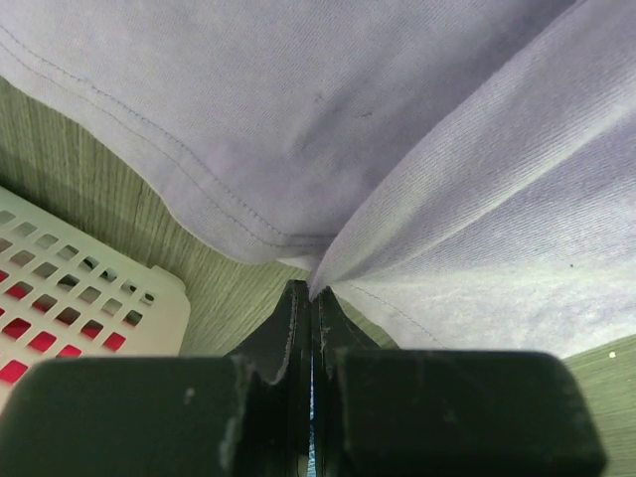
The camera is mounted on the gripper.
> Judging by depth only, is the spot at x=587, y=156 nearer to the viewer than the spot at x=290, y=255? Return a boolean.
true
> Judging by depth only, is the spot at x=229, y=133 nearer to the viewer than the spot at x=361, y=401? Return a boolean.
false
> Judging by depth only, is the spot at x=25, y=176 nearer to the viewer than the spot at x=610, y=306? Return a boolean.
false
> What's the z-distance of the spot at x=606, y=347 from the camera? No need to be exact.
The camera is 15cm from the spot at x=606, y=347.
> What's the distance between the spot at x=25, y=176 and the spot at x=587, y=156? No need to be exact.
Roughly 23cm.
